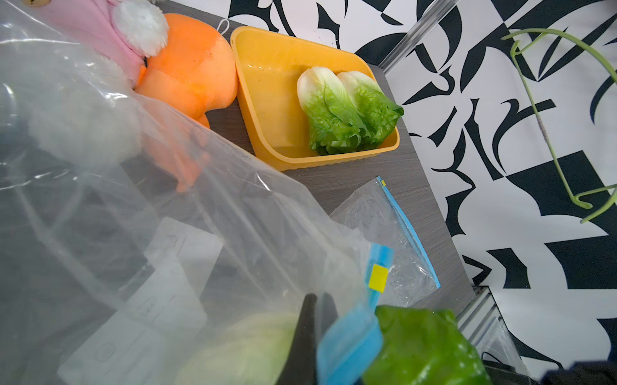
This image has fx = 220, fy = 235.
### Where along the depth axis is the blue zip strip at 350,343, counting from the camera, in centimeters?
6.7 cm

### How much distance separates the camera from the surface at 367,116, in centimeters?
44.4 cm

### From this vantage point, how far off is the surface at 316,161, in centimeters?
36.1 cm

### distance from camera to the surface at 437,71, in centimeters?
65.0 cm

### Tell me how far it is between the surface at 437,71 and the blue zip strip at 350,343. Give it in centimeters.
77.8 cm

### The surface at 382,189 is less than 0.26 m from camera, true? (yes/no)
no

